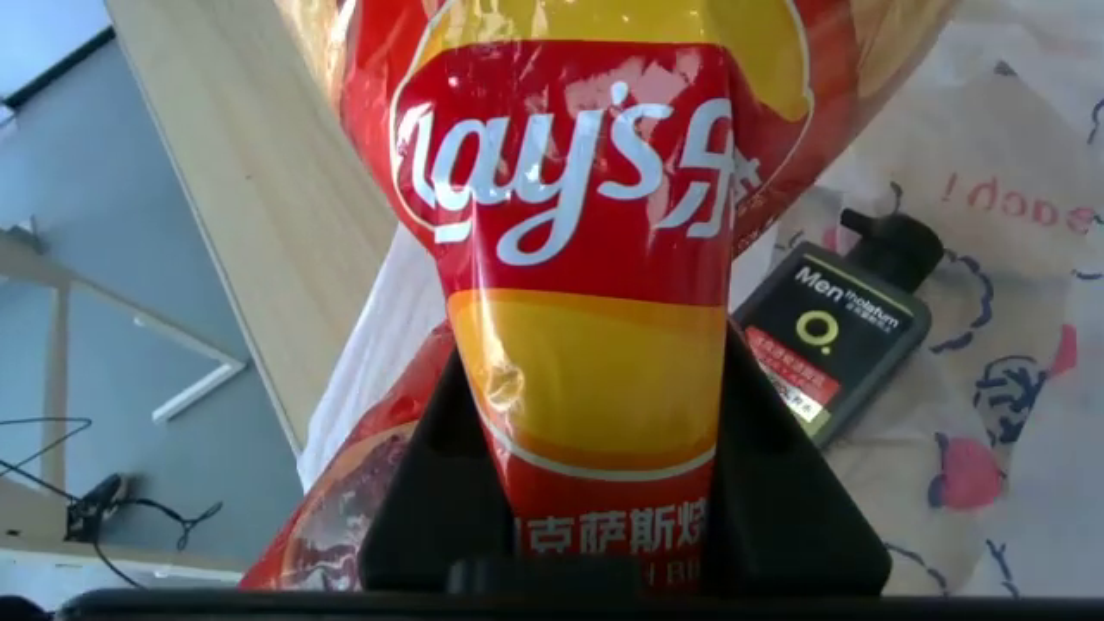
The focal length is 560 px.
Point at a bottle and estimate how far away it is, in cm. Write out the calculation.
Pixel: (834, 318)
Edges: (787, 258), (900, 361)
Span in the image = sqrt((900 - 787)**2 + (361 - 258)**2) = 153 px
Physical span ~ 6.3 cm
Distance = focal length * physical span / span in the image = 560 * 6.3 / 153 = 23.1 cm
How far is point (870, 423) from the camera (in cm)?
23.7
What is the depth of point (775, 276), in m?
0.25
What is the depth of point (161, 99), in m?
0.57
